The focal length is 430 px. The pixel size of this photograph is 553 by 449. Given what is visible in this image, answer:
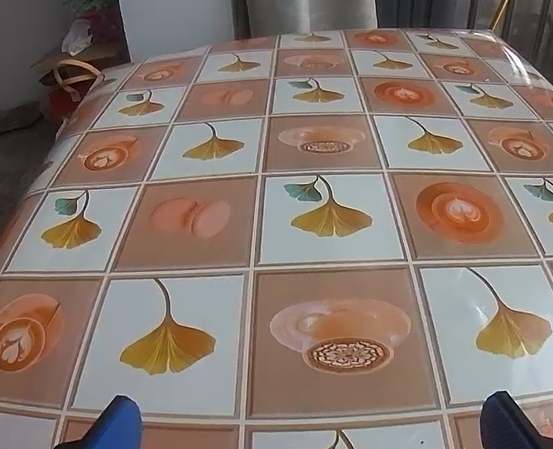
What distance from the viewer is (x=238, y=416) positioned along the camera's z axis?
0.611ft

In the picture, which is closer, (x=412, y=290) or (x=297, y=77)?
(x=412, y=290)

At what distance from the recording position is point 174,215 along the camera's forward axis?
303 mm

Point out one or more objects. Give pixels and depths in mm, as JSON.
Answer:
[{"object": "glossy tablecloth", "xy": [330, 229], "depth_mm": 281}]

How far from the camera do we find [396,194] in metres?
0.304

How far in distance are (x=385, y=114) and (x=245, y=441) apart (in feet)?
1.074

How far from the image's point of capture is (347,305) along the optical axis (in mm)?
233

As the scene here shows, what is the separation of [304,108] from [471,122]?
0.168 metres

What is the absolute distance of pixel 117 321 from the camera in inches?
9.23

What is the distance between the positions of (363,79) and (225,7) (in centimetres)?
61.9

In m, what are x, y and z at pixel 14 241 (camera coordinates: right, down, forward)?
(-0.211, 0.006, 0.297)

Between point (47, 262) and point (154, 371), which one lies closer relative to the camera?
point (154, 371)

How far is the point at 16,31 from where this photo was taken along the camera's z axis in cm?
152.0

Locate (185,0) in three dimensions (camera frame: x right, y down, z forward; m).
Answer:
(-0.224, -0.546, 0.913)

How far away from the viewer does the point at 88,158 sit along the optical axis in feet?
1.236

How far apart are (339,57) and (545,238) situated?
1.191 ft

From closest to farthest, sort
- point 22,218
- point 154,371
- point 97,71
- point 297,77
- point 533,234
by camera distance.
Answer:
point 154,371, point 533,234, point 22,218, point 297,77, point 97,71

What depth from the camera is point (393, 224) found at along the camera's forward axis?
0.921 feet
